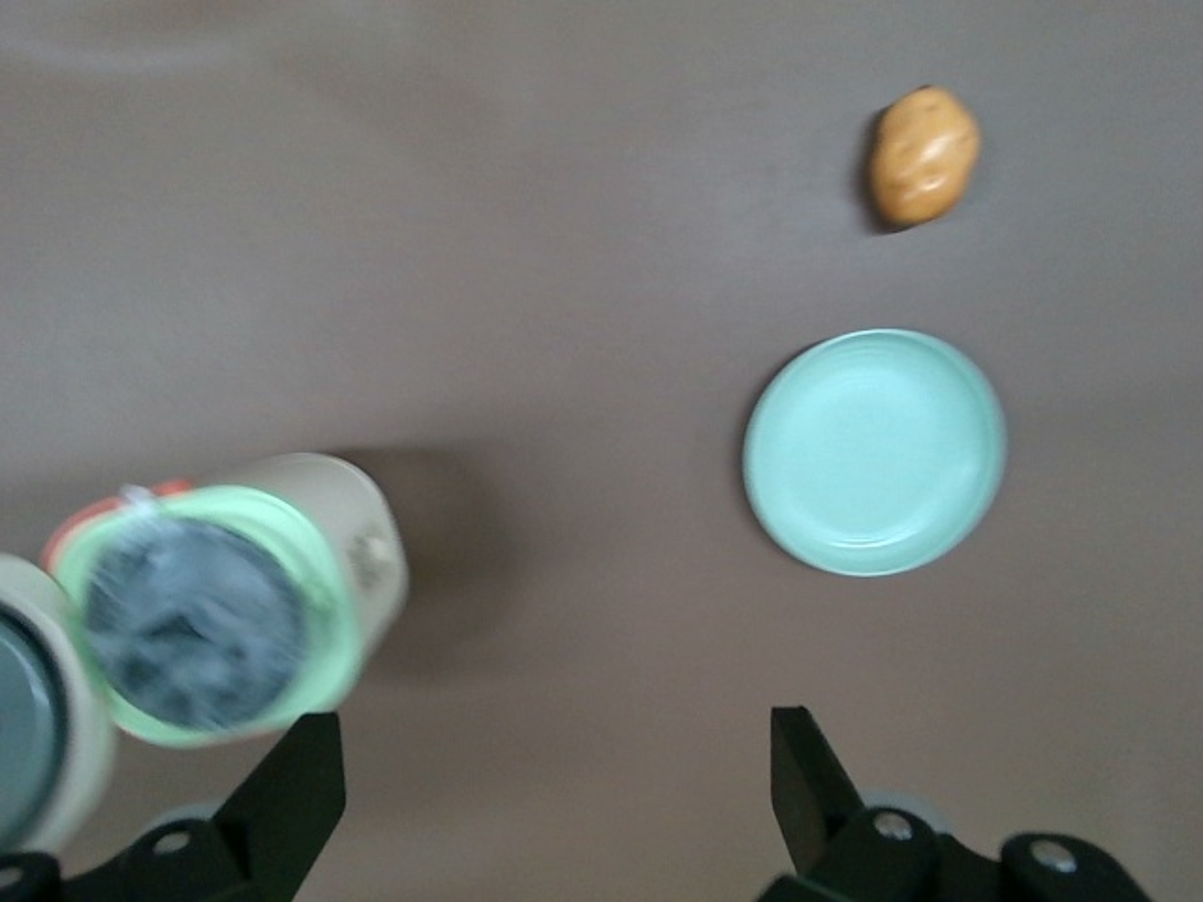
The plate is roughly 8.2 inches across.
